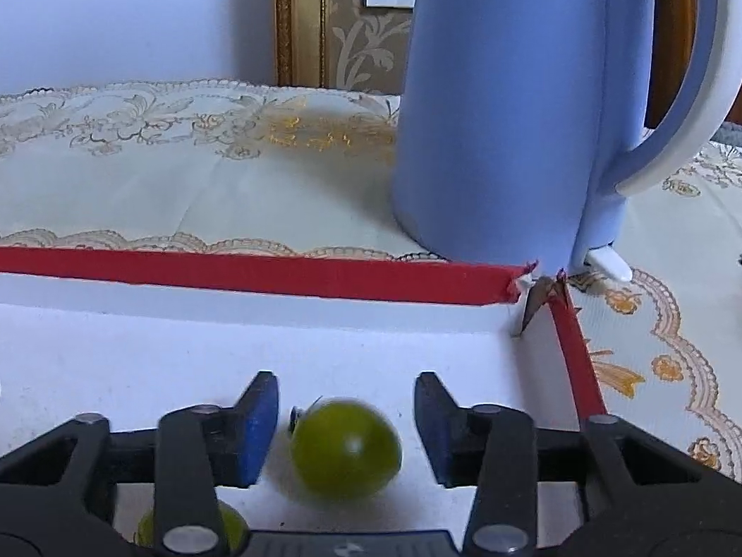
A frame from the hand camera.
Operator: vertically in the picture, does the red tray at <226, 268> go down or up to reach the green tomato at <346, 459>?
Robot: Down
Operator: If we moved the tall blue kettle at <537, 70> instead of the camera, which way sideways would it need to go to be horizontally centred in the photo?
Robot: Left
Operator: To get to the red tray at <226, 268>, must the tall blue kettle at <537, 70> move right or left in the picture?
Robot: Left
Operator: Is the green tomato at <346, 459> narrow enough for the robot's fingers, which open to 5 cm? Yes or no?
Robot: Yes
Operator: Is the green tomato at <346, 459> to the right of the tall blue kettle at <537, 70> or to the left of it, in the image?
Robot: Left
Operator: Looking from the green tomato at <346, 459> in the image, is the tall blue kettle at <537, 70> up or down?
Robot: Up
